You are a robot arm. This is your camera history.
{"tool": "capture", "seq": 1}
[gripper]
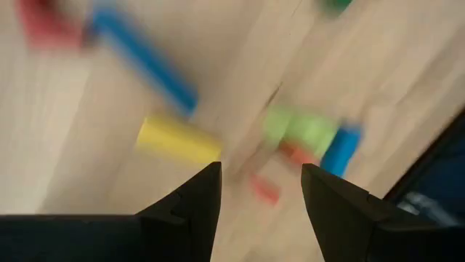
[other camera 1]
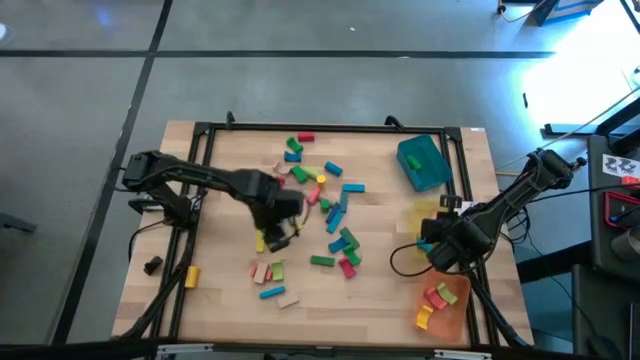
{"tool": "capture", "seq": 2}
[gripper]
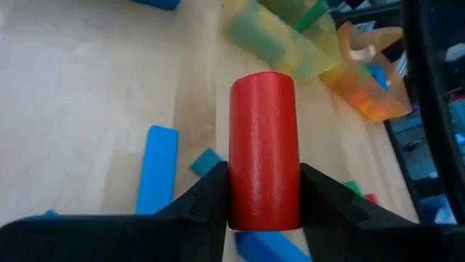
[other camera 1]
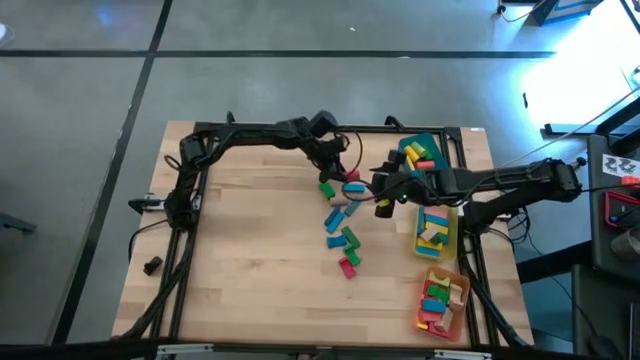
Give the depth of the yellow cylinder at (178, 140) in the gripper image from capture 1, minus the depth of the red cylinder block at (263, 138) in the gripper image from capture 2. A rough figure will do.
11 cm.
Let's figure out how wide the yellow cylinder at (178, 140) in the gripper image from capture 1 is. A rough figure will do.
About 3 cm.
